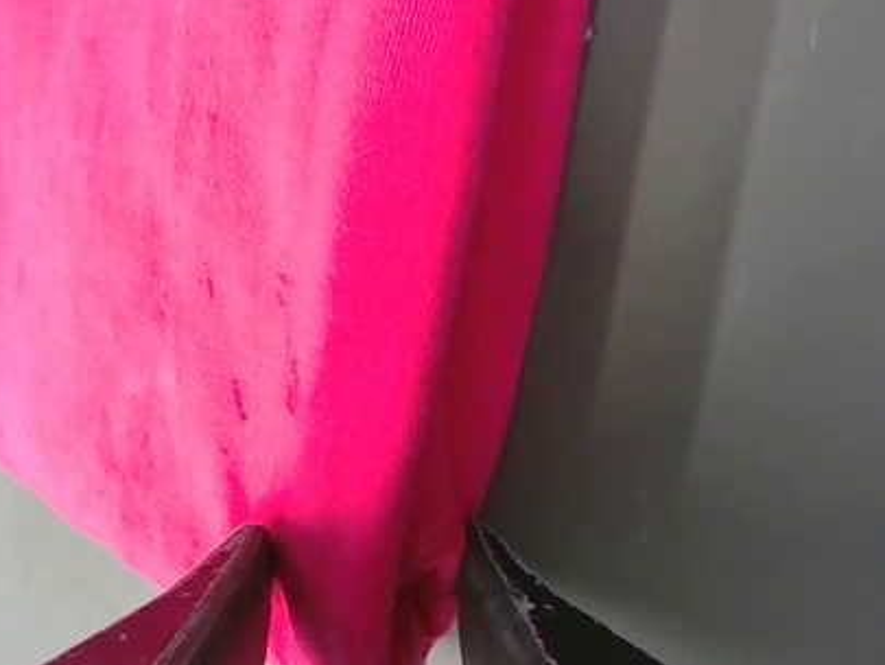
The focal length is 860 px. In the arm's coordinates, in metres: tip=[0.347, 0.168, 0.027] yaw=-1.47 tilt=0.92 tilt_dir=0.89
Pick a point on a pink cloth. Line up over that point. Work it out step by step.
Pink cloth: pixel (241, 141)
Going straight down, the gripper lands at: (363, 543)
Error right in the picture ~ -0.018 m
Error up in the picture ~ 0.066 m
Picture right, in the arm's axes = (cos(yaw), sin(yaw)) = (cos(-1.47), sin(-1.47)) = (0.101, -0.995)
Picture up, in the arm's axes = (-sin(yaw), cos(yaw)) = (0.995, 0.101)
Move = error right * picture right + error up * picture up = -0.018 * (0.101, -0.995) + 0.066 * (0.995, 0.101) = (0.064, 0.025) m
Goal = tip + move = (0.347, 0.168) + (0.064, 0.025) = (0.411, 0.193) m
Length of the move = sqrt(0.064**2 + 0.025**2) = 0.069 m
Lined up already (within 0.02 m)? 0.069 >= 0.02, so no
